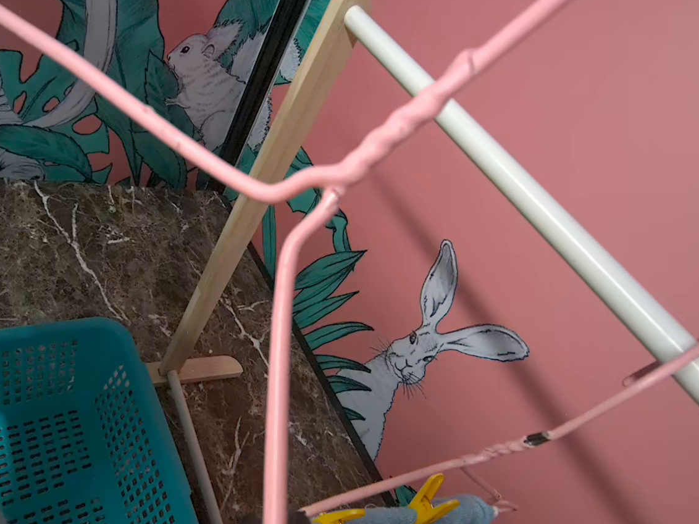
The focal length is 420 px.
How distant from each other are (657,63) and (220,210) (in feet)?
2.119

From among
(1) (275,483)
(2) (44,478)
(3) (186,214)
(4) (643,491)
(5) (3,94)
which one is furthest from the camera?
(3) (186,214)

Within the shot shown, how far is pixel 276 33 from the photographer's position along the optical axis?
735 mm

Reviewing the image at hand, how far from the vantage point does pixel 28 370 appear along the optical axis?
14.16 inches

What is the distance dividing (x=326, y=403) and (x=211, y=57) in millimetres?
575

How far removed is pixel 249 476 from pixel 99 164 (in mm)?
571

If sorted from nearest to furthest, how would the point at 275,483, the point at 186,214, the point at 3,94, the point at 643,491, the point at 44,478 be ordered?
the point at 275,483, the point at 44,478, the point at 643,491, the point at 3,94, the point at 186,214

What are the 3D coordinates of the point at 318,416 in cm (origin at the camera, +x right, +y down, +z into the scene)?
(-5.0, 22.2, 62.3)

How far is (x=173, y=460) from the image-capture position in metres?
0.350

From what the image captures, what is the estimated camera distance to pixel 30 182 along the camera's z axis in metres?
0.585

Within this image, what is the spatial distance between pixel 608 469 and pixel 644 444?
43 mm

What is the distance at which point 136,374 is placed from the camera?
1.259 feet

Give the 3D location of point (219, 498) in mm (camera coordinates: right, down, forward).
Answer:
(-153, 260, 450)

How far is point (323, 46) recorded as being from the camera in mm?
293

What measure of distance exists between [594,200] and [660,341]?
1.150 ft

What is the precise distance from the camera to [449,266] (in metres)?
0.578

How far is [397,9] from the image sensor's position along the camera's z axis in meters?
0.621

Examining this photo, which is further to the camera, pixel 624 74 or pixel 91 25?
pixel 91 25

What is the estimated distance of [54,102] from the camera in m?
0.584

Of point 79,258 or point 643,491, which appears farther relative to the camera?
point 79,258

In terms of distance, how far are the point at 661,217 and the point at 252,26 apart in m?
0.619

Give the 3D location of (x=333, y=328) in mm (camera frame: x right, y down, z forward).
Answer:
(-32, 107, 701)

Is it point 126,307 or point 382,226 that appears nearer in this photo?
point 126,307
